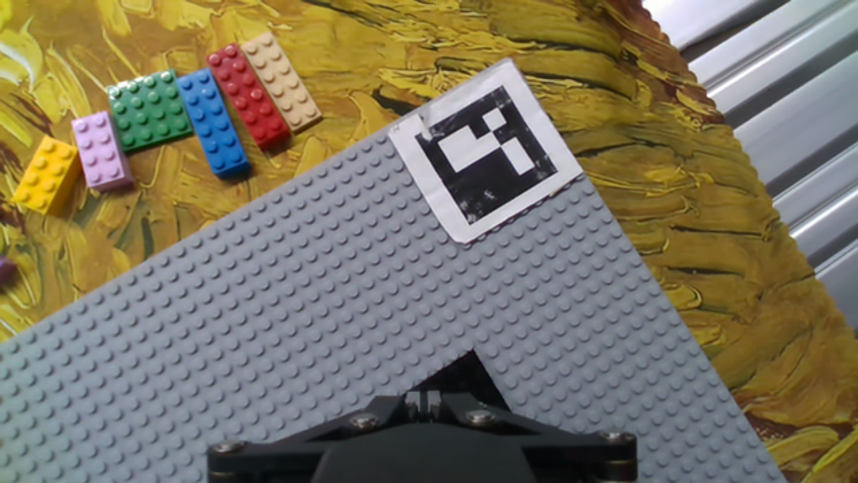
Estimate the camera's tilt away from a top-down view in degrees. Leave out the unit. 9
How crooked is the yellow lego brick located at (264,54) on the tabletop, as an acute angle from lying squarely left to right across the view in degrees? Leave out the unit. 58
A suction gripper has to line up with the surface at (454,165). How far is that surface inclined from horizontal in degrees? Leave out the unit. 1
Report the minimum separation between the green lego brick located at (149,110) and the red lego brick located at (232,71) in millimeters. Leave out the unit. 17
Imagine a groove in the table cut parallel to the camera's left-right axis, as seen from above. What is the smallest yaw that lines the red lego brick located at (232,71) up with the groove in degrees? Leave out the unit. 58
